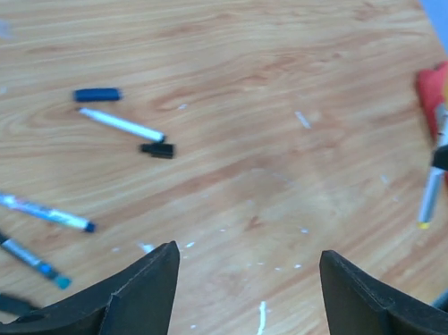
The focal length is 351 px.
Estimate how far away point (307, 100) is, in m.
0.458
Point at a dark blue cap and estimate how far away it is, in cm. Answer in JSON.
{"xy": [99, 95], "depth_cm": 33.7}
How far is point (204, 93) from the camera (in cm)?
39.6
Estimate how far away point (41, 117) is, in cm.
31.9
